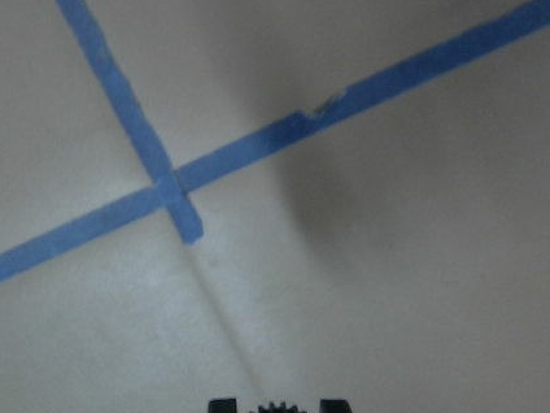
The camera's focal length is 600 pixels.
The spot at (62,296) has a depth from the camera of 23.0 cm.
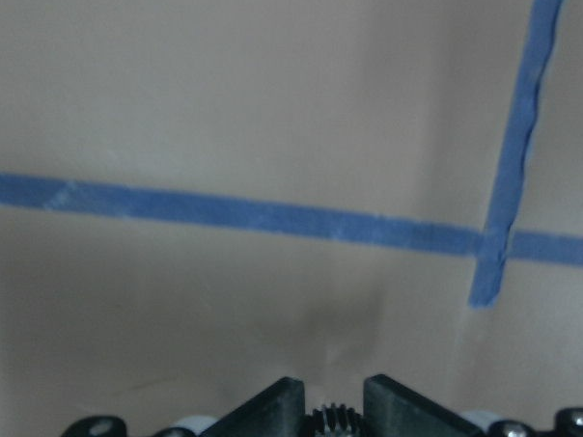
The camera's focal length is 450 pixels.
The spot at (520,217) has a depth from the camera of 14.5 cm.
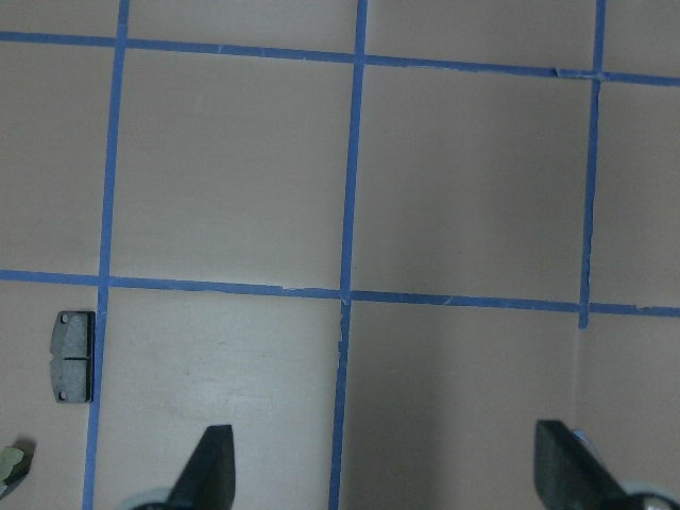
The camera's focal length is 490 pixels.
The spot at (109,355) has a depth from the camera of 48.7 cm.
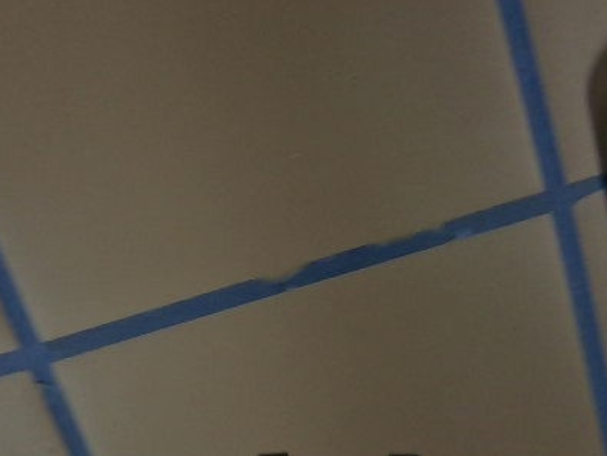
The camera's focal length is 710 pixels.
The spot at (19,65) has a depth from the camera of 28.4 cm.
